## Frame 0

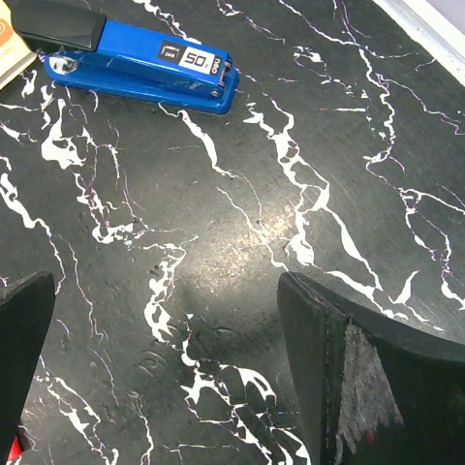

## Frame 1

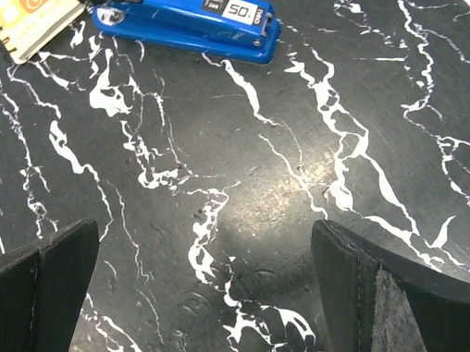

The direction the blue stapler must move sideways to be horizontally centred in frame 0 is right.
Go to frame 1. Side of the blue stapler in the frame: left.
